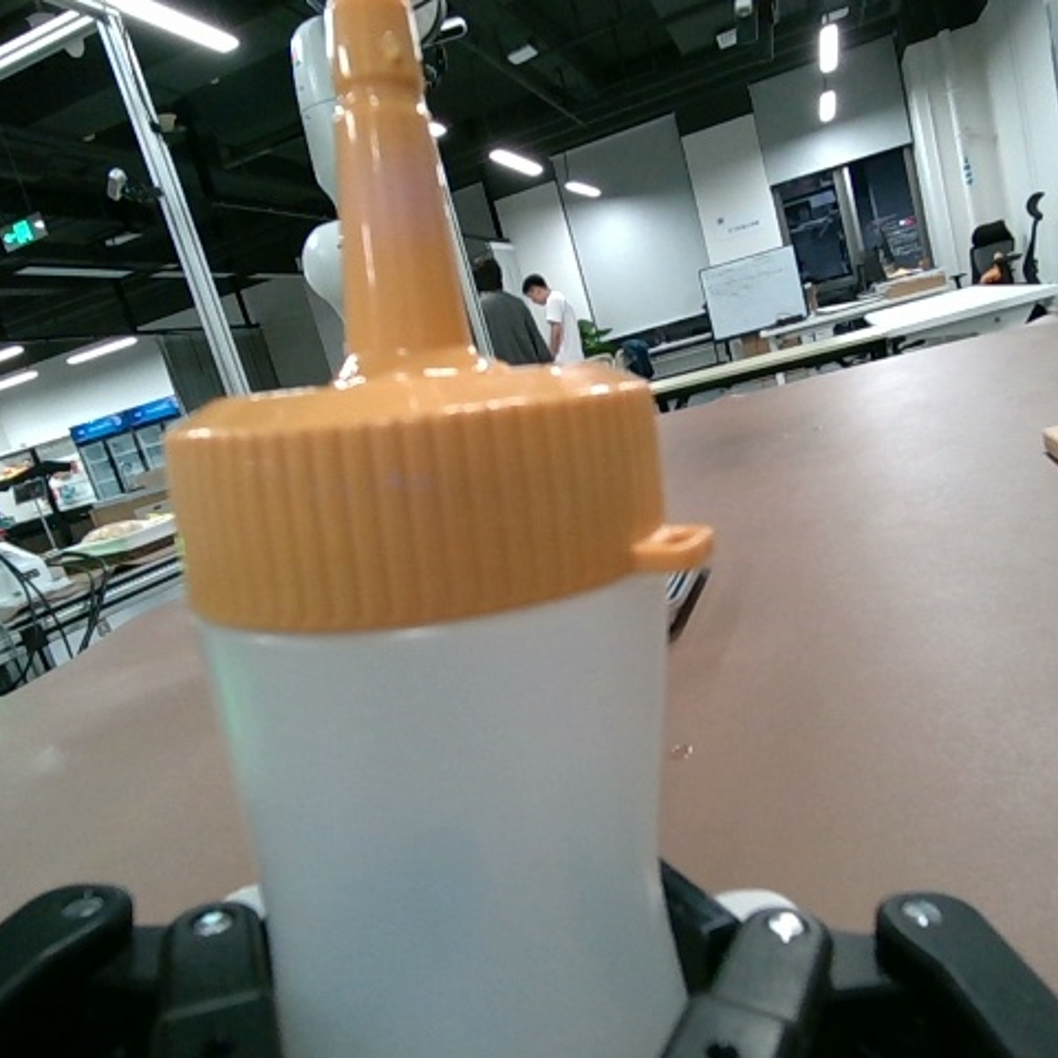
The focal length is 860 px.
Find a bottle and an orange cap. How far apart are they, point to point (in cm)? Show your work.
Bottle: pixel (433, 549), depth ~ 7.4 cm
Orange cap: pixel (441, 486), depth ~ 7.4 cm
Offset in the image plane ~ 0.6 cm
Depth offset = 7.4 - 7.4 = 0.0 cm
Distance = sqrt(offset in the image plane**2 + depth offset**2) = sqrt(0.6**2 + 0.0**2) = 0.6 cm
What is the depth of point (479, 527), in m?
0.07
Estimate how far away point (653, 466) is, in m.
0.09
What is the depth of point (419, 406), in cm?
7.5
